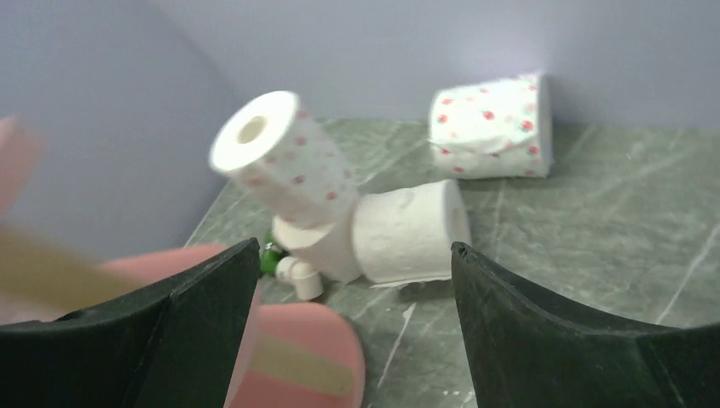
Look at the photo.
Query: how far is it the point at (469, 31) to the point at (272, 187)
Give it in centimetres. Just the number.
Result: 27.3
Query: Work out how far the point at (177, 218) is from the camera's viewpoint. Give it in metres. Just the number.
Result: 0.757
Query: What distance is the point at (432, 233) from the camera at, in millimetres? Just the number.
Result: 352
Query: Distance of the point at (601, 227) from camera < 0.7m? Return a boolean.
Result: True
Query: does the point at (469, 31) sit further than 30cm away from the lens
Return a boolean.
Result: True
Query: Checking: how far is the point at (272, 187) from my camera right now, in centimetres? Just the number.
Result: 35.8
